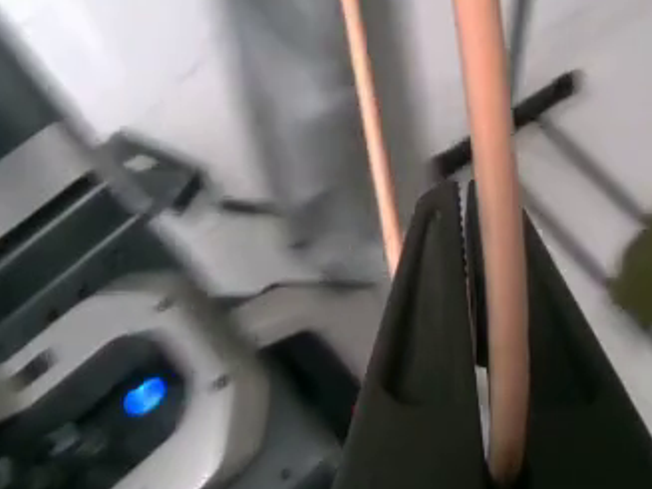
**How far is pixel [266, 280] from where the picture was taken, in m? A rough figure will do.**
around 1.18m

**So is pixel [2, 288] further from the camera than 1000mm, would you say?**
no

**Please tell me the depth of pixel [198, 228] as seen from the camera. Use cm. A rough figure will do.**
around 124cm

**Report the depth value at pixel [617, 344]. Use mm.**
around 1048mm

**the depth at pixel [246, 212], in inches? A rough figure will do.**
around 49in

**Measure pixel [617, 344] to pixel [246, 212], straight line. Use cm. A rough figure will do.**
around 71cm

